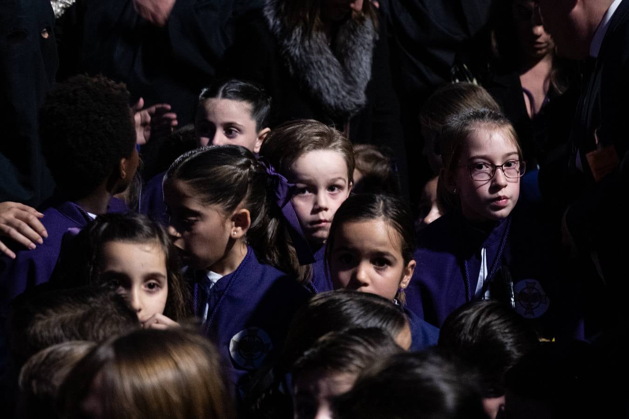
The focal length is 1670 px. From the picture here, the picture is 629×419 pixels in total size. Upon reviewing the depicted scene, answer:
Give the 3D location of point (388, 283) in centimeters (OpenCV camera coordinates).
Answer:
(26, 26, 582)

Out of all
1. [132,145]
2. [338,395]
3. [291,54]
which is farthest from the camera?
[291,54]

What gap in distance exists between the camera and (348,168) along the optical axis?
7246 millimetres

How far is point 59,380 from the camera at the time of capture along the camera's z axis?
358 centimetres

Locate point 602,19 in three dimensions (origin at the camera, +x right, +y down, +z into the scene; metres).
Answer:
(0.93, -0.62, 5.41)

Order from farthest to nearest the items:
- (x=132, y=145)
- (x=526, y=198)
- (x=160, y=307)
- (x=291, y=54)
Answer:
(x=291, y=54) > (x=526, y=198) > (x=132, y=145) > (x=160, y=307)

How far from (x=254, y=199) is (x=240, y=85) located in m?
1.69

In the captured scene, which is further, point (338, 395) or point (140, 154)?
point (140, 154)

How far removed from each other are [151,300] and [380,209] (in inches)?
48.1

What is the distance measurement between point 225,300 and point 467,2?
3.92m

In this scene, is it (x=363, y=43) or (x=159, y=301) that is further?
(x=363, y=43)

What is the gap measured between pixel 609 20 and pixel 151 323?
1.76 m

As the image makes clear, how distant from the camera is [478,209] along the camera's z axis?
643cm

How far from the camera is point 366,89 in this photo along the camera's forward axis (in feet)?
29.0

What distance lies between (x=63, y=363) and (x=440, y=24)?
230 inches

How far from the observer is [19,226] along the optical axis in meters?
5.51

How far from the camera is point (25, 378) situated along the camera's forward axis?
3656 mm

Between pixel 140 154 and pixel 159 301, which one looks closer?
pixel 159 301

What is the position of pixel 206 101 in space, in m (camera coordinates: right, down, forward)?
(-0.51, -0.51, 7.86)

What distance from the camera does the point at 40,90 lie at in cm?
806

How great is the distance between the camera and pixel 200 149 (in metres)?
6.43

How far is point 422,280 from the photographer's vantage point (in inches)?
251

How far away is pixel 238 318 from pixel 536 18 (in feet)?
10.9
